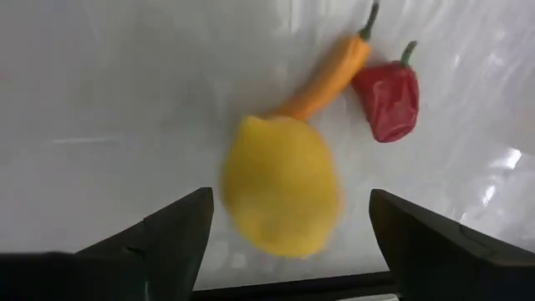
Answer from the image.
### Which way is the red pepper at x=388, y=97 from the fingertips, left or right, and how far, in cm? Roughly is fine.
That's 4 centimeters right.

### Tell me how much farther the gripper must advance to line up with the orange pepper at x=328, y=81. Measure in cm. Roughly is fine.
2 centimeters forward.

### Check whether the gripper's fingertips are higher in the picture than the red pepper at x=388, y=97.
No.

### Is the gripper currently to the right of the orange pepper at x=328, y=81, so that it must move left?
no

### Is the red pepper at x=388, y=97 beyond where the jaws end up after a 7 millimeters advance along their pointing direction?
yes

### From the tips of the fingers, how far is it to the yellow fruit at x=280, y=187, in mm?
13 millimeters.

